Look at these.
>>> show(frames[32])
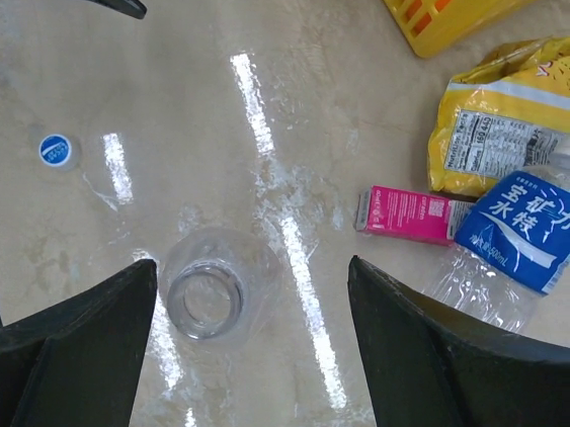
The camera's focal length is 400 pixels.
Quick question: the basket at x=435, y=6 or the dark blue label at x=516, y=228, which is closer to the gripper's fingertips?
the dark blue label

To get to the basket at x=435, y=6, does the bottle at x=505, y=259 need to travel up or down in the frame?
up

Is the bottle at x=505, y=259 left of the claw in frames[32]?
no

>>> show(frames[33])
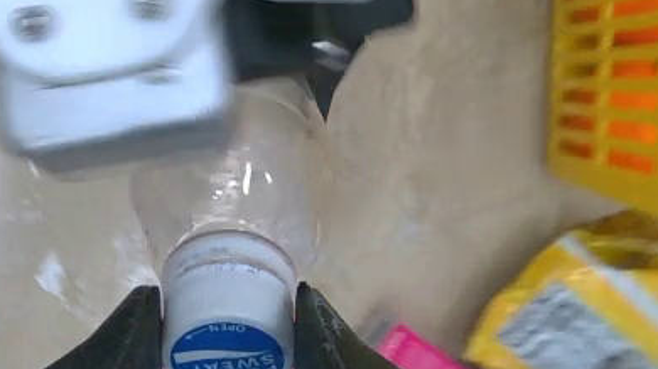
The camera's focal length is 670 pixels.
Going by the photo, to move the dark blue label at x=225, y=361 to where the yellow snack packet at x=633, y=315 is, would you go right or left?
right

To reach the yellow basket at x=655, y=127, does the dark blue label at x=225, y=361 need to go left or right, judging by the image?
right

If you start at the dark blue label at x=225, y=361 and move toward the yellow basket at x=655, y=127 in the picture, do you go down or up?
up

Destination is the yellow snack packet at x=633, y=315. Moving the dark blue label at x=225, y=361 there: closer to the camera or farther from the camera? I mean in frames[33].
farther

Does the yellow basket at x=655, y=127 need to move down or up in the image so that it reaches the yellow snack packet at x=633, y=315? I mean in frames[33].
down

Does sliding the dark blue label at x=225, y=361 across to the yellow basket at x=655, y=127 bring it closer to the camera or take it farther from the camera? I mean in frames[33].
farther

